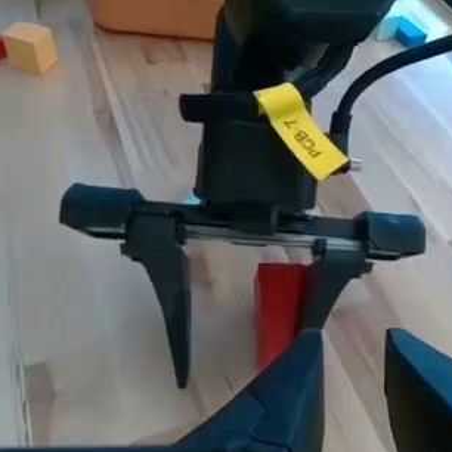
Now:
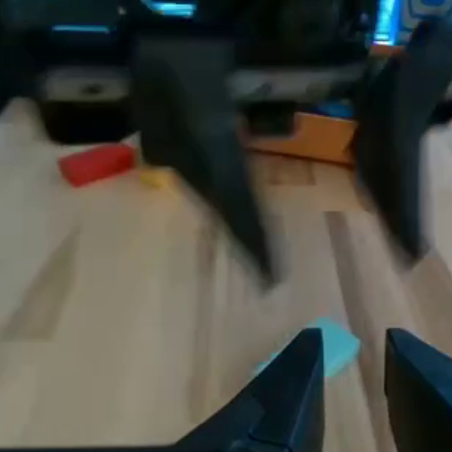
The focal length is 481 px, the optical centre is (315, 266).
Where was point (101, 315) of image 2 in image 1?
[33, 189]
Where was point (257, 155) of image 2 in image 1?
[121, 37]
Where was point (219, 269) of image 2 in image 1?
[124, 136]
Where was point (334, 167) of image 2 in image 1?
[201, 43]
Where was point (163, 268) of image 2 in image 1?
[73, 145]
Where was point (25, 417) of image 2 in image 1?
[4, 269]
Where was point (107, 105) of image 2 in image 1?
out of view
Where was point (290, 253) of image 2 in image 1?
[182, 121]
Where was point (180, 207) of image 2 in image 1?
[68, 92]
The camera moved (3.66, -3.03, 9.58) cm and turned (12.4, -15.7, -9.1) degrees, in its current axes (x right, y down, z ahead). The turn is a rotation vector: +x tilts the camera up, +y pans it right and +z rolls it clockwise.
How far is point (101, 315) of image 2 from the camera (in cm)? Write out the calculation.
Same point in image 1: (33, 189)
Lens distortion: small
Corrected for the turn = (33, 189) rotated by (-12.4, 15.7, 9.1) degrees = (198, 268)
Shift in x = 198 - 101 = 97 px
Pixels from centre = 198 - 315 = -117 px
Depth = (focal length * move right - pixels from centre * move ahead) / shift = (481 * 3.66 - (-117) * 9.58) / 97 = (1760.46 - (-1120.86)) / 97 = 2881.32 / 97 = 29.7 cm
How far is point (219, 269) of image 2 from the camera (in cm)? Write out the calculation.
Same point in image 1: (124, 136)
Lens distortion: small
Corrected for the turn = (124, 136) rotated by (-12.4, 15.7, 9.1) degrees = (281, 232)
Shift in x = 281 - 219 = 62 px
Pixels from centre = 281 - 315 = -34 px
Depth = (focal length * move right - pixels from centre * move ahead) / shift = (481 * 3.66 - (-34) * 9.58) / 62 = (1760.46 - (-325.72)) / 62 = 2086.18 / 62 = 33.6 cm
